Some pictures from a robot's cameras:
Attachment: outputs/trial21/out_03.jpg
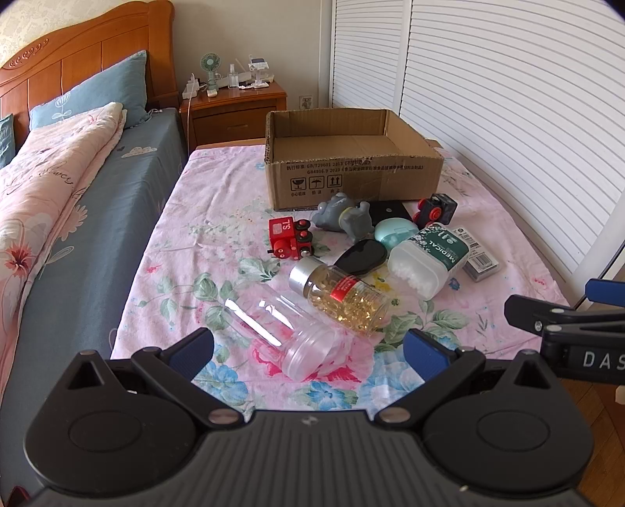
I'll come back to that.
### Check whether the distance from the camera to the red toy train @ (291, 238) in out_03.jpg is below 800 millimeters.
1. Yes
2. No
1

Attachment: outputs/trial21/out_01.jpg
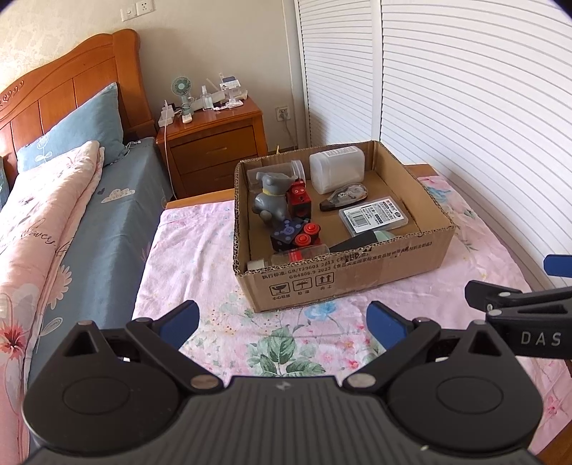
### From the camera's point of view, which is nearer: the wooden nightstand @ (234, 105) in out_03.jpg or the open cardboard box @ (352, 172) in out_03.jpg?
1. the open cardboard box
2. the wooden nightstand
1

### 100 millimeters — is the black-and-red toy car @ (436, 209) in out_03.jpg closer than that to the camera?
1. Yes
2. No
2

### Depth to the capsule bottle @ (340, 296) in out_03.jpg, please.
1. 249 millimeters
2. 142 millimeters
1

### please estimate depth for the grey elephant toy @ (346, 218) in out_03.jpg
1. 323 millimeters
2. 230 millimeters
1

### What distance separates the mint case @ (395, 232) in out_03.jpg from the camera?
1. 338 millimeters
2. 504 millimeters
1

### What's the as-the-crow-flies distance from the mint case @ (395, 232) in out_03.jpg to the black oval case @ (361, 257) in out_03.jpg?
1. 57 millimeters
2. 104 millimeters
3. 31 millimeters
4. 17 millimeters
1

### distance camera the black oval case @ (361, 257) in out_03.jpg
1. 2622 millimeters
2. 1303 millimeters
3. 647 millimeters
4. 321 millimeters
4

